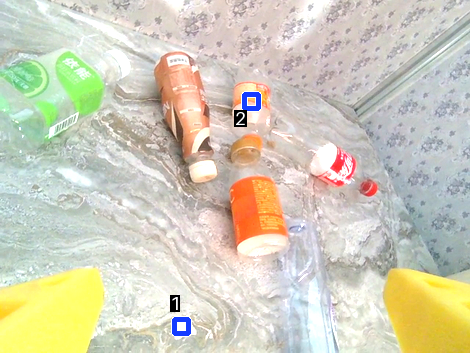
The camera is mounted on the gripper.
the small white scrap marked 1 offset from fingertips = left 6cm, down 17cm and forward 11cm
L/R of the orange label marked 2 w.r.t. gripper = right
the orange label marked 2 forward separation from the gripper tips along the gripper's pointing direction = 37cm
